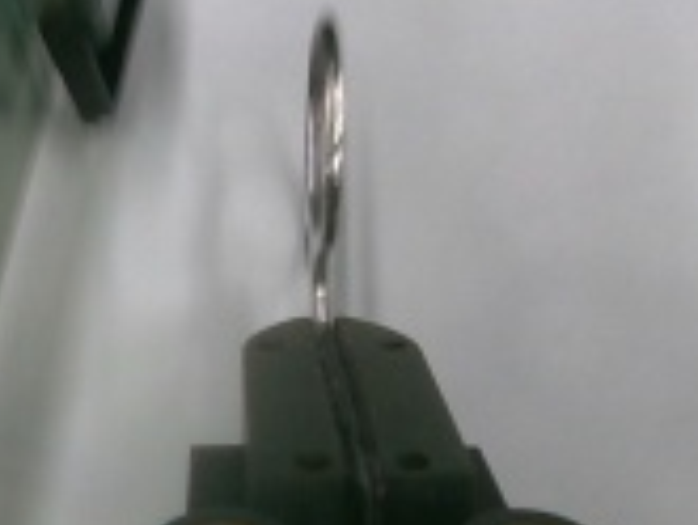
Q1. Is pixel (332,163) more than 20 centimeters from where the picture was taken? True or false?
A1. False.

